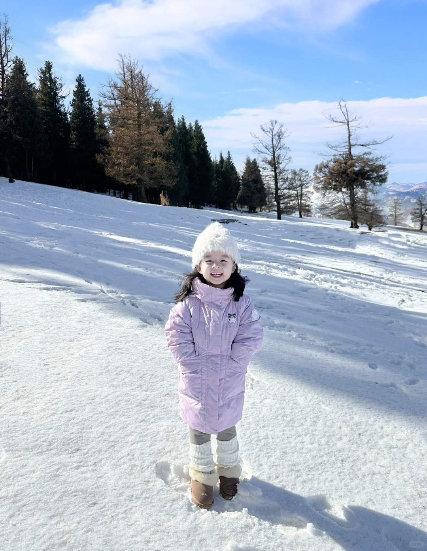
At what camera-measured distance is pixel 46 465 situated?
2002 mm

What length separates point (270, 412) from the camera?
268cm

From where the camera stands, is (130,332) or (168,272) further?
(168,272)

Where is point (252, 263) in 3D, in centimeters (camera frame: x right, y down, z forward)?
(102, -32, 927)

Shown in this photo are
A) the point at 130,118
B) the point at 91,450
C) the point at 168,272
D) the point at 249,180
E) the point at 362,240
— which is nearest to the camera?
the point at 91,450

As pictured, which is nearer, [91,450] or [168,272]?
[91,450]

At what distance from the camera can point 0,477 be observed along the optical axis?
190cm

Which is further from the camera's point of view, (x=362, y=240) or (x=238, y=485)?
(x=362, y=240)

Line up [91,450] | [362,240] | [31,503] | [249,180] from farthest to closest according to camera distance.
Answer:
[249,180] → [362,240] → [91,450] → [31,503]

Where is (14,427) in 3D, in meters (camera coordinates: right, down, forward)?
(-1.26, 0.96, 2.27)

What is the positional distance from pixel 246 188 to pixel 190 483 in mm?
48540

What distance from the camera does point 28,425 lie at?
2301 millimetres

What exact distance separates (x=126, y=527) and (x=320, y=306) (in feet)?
15.4

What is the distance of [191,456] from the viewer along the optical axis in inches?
80.6

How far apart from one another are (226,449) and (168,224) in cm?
1381

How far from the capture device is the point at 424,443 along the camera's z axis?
8.15 ft

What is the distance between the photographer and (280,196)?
83.5 ft

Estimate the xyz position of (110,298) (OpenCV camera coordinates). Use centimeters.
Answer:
(-138, 31, 480)

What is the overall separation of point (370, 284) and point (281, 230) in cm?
994

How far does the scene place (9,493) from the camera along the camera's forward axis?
181cm

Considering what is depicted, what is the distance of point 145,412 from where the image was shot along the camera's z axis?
8.38 feet

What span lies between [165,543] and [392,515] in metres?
1.22

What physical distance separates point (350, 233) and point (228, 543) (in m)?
17.4
